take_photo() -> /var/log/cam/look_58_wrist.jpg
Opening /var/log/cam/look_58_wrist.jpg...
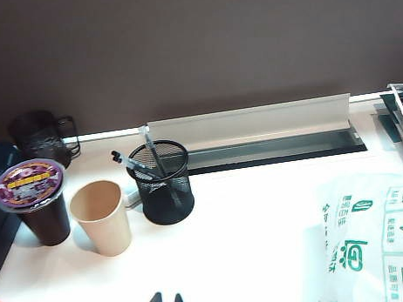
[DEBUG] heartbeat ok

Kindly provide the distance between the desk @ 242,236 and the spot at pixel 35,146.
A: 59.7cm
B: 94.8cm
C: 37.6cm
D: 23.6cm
C
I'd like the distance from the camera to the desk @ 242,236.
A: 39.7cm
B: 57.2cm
B
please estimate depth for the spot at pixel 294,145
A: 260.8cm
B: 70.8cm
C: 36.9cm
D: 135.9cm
B
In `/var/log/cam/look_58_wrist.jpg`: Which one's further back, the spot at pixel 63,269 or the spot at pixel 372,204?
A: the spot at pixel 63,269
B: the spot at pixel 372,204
A
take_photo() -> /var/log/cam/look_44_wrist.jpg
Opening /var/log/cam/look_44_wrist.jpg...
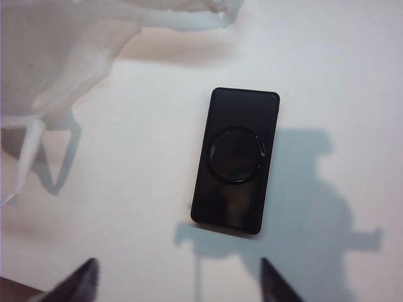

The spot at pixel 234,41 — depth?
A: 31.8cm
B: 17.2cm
A
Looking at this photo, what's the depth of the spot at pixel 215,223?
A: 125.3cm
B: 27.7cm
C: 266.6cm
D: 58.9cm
B
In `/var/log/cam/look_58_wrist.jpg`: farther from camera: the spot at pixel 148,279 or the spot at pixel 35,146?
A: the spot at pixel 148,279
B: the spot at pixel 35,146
B
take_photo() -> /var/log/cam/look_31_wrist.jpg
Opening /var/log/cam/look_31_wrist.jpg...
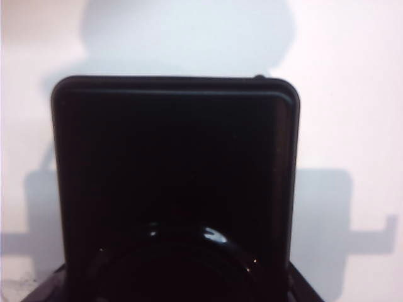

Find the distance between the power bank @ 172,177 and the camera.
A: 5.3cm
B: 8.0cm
B
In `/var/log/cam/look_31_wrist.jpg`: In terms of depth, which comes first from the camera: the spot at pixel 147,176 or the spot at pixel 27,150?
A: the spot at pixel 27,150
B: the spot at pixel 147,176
B
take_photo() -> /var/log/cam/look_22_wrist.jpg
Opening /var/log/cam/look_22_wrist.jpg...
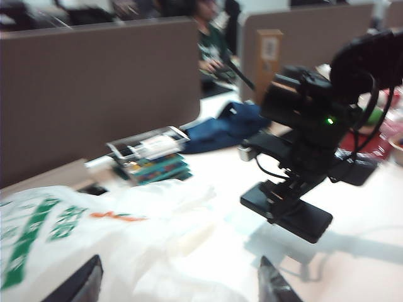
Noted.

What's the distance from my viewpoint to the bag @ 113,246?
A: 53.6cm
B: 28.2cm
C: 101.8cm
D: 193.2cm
B
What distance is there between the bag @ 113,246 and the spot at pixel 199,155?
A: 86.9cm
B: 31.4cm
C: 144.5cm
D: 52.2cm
D
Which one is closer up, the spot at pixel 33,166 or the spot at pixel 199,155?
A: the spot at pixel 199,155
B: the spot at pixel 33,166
B
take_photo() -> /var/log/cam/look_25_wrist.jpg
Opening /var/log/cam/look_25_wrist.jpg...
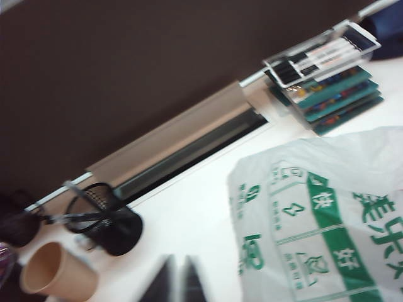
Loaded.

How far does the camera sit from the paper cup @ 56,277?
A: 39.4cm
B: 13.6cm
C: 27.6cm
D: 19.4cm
A
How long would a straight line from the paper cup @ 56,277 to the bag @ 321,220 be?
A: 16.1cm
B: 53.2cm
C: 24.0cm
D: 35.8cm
D
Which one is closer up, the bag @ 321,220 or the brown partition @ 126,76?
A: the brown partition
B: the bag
B
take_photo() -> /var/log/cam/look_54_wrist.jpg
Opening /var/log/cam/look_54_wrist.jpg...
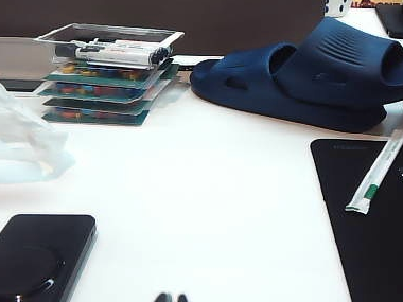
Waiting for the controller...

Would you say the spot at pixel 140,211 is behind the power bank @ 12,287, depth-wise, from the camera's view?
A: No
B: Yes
B
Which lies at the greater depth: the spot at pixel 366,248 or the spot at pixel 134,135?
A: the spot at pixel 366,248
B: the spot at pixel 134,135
B
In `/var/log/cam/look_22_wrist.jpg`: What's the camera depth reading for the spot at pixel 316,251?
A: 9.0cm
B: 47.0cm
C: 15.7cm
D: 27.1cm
B
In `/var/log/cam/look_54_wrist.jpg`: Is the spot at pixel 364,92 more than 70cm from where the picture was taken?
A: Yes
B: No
B
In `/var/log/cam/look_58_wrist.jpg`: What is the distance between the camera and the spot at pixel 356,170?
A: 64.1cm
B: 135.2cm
A
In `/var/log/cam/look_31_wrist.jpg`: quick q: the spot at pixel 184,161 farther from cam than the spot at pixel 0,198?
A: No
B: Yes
A
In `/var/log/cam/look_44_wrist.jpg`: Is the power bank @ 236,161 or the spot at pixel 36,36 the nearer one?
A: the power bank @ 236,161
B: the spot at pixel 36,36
A
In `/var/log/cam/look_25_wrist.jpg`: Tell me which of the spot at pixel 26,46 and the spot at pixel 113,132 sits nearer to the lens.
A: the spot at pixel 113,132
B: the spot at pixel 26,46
B
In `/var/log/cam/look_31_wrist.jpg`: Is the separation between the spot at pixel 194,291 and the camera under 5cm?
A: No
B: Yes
A
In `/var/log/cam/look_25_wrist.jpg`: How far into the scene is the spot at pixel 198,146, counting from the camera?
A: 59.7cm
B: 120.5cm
A
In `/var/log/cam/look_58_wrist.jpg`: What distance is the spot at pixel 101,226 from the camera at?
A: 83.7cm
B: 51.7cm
B
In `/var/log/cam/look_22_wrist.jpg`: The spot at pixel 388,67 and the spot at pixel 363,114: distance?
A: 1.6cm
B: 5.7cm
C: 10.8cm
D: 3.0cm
B
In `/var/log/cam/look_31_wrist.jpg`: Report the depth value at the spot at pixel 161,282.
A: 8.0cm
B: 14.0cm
A
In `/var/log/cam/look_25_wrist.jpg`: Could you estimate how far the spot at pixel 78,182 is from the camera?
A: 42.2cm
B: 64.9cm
B
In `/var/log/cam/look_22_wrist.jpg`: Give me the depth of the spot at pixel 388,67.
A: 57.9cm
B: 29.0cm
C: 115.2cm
B
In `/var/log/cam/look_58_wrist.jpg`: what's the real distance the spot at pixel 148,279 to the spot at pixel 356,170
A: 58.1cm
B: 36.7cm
B
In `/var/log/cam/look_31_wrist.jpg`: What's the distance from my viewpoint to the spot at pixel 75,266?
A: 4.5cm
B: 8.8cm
B
